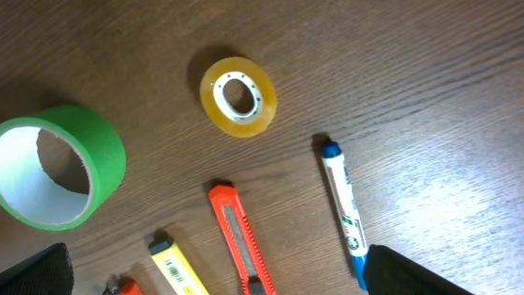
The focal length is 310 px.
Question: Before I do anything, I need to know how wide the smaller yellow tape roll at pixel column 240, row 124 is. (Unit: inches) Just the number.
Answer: 2.0

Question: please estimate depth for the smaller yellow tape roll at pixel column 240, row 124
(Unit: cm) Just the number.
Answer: 22.5

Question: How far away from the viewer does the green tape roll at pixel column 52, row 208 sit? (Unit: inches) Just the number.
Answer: 9.8

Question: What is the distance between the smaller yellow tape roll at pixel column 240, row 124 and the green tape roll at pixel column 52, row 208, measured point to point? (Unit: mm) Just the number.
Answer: 169

